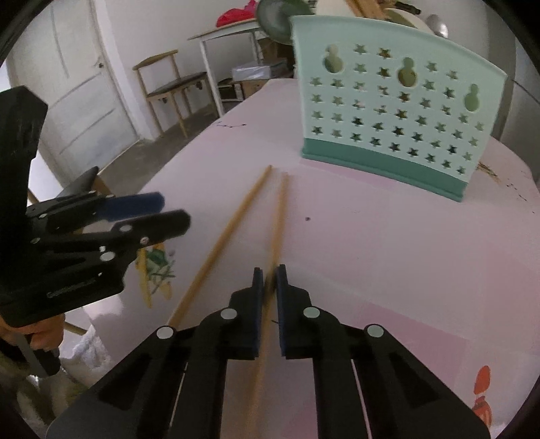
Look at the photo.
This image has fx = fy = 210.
How far from the camera would you say pixel [186, 95] is (cm)? Number only.
150.3
How far is pixel [326, 381] from me, looking through this camera (cm)? Number only.
4.5
Say which is more distant from the camera: pixel [350, 184] or pixel [364, 87].
pixel [350, 184]
Estimate how far from the lens the mint-green utensil holder seen at [396, 125] is. (in cm) Number only.
13.4
What's the depth to pixel [167, 100] (cm)? Number only.
121.4
Pixel [198, 242] or pixel [257, 292], farther from camera?
pixel [198, 242]
